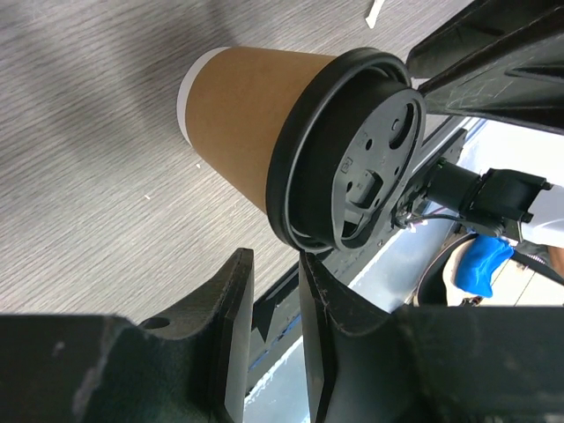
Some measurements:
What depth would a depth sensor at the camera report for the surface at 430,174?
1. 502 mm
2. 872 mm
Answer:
1.
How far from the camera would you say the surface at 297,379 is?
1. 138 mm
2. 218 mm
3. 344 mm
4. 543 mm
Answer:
4.
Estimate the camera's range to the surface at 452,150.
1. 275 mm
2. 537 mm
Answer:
2.
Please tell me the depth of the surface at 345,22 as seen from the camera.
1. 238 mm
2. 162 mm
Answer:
1.
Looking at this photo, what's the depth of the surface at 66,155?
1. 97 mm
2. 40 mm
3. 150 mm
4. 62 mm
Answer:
3.
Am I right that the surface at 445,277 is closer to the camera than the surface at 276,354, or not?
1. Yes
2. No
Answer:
2.
